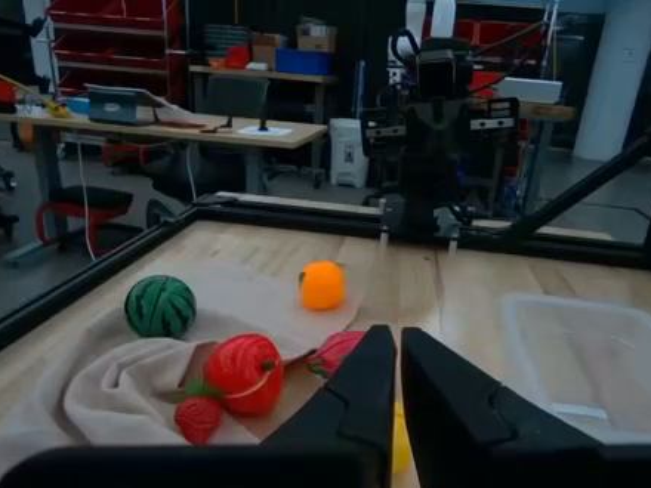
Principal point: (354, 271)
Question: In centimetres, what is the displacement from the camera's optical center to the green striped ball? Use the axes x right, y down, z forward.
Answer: (-17.1, 2.8, 42.6)

